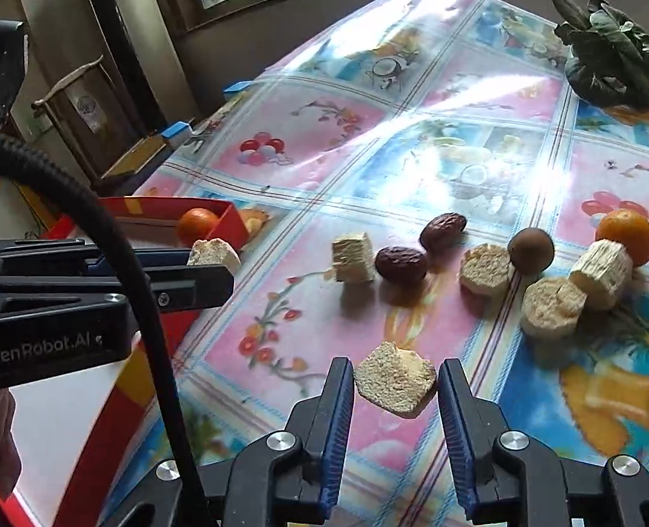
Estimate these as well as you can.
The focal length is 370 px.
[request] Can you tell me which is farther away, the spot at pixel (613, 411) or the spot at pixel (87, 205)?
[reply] spot at pixel (613, 411)
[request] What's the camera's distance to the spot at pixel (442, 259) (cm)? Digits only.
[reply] 19.4
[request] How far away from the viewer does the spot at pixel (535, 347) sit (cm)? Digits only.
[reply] 14.3
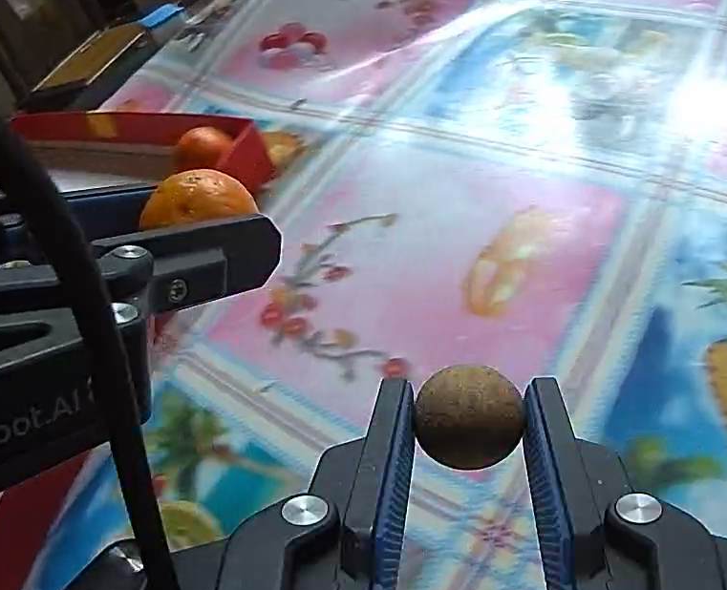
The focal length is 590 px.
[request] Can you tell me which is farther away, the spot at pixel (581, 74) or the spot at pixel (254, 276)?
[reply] spot at pixel (581, 74)
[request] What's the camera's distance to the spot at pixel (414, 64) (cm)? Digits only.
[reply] 31.4
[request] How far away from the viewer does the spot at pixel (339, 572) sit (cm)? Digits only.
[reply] 7.6
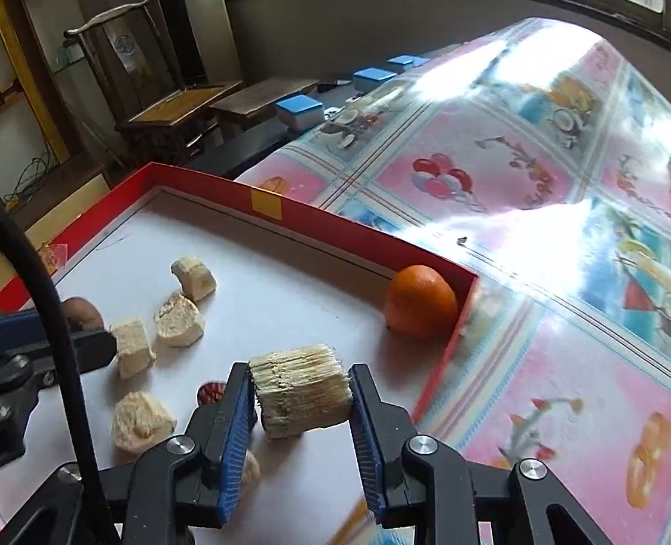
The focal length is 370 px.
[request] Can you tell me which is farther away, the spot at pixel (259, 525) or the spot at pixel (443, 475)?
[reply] spot at pixel (259, 525)
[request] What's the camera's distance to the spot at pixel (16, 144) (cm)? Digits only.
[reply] 125.4
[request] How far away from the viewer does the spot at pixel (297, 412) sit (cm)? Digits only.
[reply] 10.6
